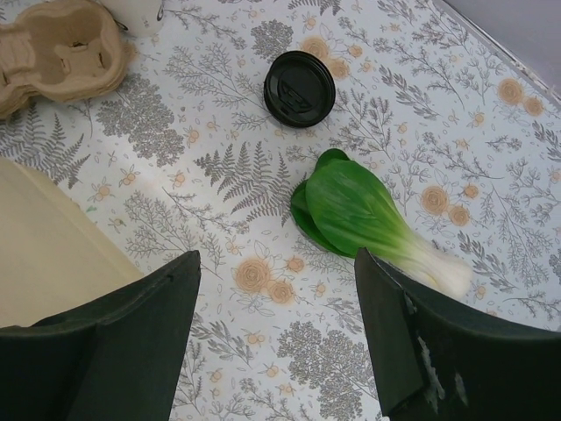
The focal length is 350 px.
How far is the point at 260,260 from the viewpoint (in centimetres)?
43.7

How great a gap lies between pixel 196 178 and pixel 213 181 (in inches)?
0.85

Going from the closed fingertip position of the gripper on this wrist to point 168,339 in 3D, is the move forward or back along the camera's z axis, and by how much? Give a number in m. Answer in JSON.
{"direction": "back", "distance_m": 0.041}

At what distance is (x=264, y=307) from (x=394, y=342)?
0.35 m

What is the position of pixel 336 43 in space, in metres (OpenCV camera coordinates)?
(0.077, -0.237, 0.475)

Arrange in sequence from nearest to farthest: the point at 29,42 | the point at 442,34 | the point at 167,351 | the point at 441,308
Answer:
the point at 441,308, the point at 167,351, the point at 29,42, the point at 442,34

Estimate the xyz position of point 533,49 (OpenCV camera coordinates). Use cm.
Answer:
(36.2, -23.6, 48.8)

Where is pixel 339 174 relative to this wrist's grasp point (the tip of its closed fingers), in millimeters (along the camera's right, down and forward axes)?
(67, -64, 238)

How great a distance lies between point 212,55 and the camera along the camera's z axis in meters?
0.46

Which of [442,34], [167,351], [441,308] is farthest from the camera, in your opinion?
[442,34]

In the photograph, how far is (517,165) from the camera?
1.590 ft

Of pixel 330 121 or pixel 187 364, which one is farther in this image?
pixel 330 121

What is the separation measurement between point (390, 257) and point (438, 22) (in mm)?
356

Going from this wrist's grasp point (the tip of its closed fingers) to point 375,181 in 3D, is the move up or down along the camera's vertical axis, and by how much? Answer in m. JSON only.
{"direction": "up", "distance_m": 0.058}

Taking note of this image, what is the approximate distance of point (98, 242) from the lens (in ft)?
1.37

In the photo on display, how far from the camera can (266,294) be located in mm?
434

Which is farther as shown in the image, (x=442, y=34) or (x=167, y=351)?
(x=442, y=34)

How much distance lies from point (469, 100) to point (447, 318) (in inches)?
19.96

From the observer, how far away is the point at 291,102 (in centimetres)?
42.9

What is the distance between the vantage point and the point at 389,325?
104 millimetres

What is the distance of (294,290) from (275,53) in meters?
0.32

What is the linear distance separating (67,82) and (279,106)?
0.24 m

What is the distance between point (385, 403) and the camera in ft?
0.36

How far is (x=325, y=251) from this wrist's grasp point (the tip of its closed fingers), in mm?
304

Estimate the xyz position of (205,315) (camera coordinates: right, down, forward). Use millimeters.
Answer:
(-93, 125, 424)

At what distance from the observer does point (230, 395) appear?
41.8 cm

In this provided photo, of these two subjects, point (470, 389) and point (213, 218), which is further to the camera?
point (213, 218)
